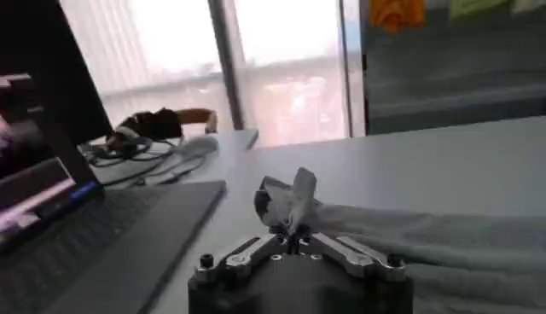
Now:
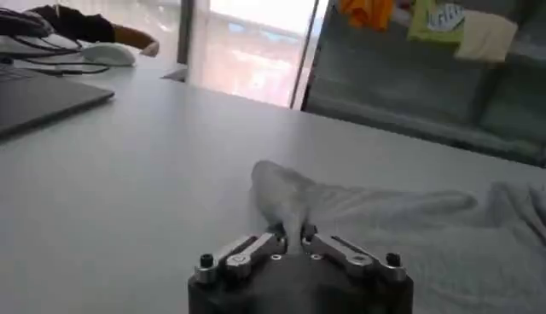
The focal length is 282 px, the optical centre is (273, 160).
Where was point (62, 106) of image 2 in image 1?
[201, 209]
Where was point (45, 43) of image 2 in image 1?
[151, 154]
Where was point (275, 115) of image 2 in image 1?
[359, 150]
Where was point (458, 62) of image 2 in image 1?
[518, 13]
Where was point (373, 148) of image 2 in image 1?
[471, 150]
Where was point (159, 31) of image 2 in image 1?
[212, 102]
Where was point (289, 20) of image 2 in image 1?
[320, 44]
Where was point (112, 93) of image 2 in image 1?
[223, 181]
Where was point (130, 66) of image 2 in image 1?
[216, 148]
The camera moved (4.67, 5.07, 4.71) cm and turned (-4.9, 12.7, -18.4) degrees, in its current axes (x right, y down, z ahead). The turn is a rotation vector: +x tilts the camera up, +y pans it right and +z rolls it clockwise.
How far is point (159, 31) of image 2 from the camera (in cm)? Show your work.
Match in image 1: (212, 102)
Lens distortion: small
Without the rotation = (212, 102) rotated by (4.9, -12.7, 18.4) degrees = (169, 43)
Parallax in y = 43 - 31 = 12 px
Pixels from centre = 43 - 160 = -117 px
Depth = (focal length × move down - pixels from centre × move ahead) / parallax = (282 × 5.07 - (-117) × 4.71) / 12 = (1429.74 - (-551.07)) / 12 = 1980.81 / 12 = 165.1 cm
